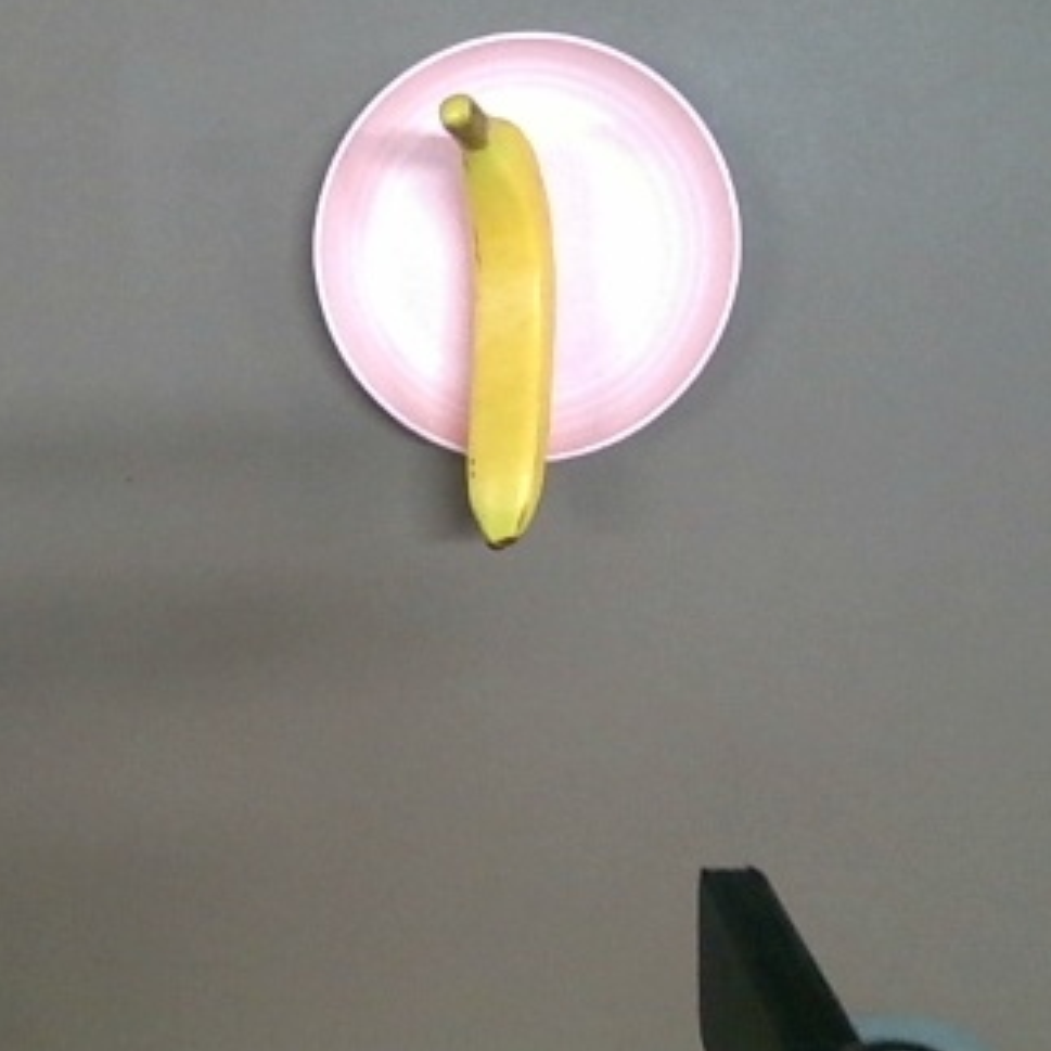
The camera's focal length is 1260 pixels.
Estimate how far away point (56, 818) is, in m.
0.646
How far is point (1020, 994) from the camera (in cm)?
65.8
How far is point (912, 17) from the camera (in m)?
0.584
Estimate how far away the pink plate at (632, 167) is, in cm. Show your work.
Physical size ≈ 19.8 cm
Opposite edges: (315, 222), (740, 263)
Apparent size = √((740 − 315)² + (263 − 222)²) = 427 px
Distance = focal length × physical size / apparent size = 1260 × 19.8 / 427 = 58.4 cm
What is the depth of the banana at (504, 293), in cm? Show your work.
Physical size ≈ 17.8 cm
Opposite edges: (492, 119), (522, 531)
Apparent size = √((522 − 492)² + (531 − 119)²) = 413 px
Distance = focal length × physical size / apparent size = 1260 × 17.8 / 413 = 54.3 cm
